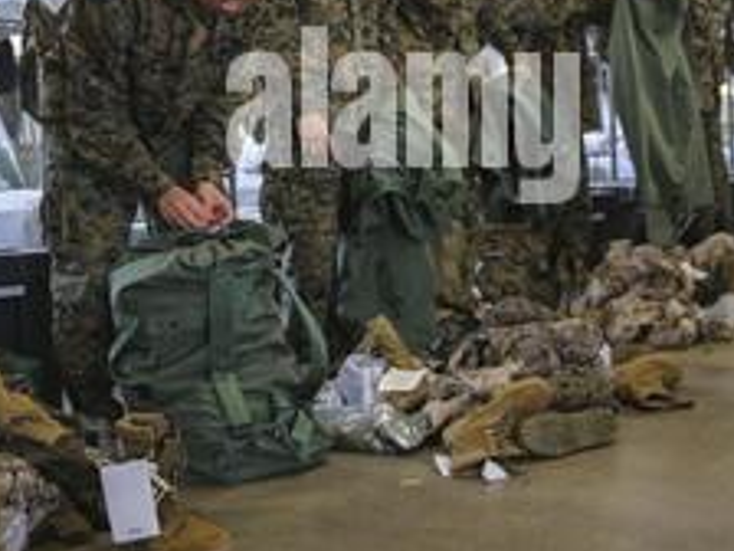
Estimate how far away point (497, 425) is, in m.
3.06
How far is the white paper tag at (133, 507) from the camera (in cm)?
242.4
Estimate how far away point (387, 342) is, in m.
3.65
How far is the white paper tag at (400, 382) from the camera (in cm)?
342.0
